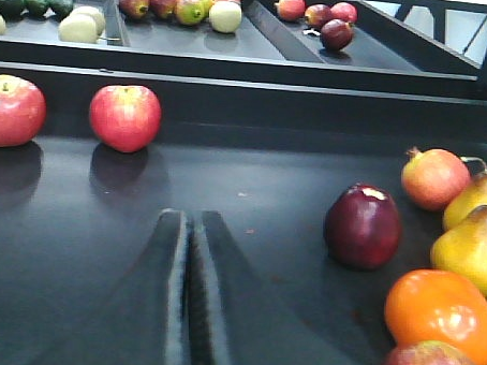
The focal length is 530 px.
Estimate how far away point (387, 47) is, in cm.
143.4
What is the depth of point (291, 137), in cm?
85.0
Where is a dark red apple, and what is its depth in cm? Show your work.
Position in the image: (362, 225)
Edge pixels: (350, 265), (376, 187)
Size in the image = sqrt((376 - 350)^2 + (265 - 187)^2) = 82 px
True size: about 8.4 cm
Distance from the camera = focal length * true size / size in the image = 530 * 8.4 / 82 = 54.3 cm
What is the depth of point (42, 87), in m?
0.796
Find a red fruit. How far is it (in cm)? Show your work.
Position in the image: (436, 176)
Edge pixels: (408, 197), (451, 154)
Size in the image = sqrt((451 - 408)^2 + (197 - 154)^2) = 61 px
True size: about 7.6 cm
Distance from the camera = focal length * true size / size in the image = 530 * 7.6 / 61 = 66.0 cm
